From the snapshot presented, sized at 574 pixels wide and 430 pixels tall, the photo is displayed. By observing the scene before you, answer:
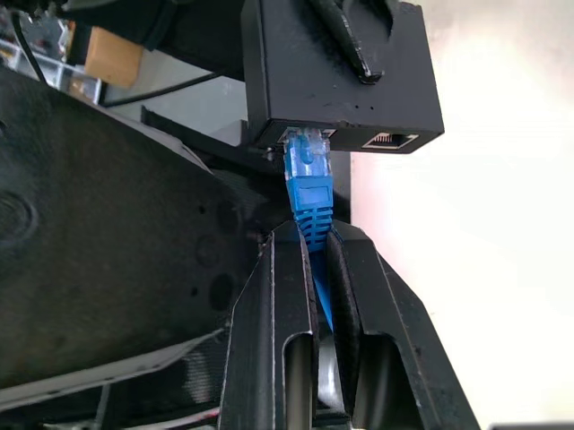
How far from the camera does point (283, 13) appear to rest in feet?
0.293

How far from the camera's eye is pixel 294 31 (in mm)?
89

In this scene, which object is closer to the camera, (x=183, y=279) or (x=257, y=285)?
(x=257, y=285)

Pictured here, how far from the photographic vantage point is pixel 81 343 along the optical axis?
7.73 inches

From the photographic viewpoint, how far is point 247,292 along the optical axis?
71 millimetres

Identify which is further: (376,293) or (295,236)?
(295,236)

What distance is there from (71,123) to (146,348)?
0.149 meters

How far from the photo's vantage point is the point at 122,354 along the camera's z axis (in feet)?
0.707

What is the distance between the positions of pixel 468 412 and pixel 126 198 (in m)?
0.219

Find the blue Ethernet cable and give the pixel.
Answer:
(308, 193)

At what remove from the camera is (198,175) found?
0.909 feet

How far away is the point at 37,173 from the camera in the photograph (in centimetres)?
19.3

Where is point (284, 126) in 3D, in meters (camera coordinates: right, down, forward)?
(0.001, -0.022, 0.088)

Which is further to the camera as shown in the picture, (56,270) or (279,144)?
(56,270)

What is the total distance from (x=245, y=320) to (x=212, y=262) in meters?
0.210

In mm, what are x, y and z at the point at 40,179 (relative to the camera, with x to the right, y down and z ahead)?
(-133, -19, 193)

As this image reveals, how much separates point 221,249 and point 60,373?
12.8 cm

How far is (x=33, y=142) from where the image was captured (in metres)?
0.196
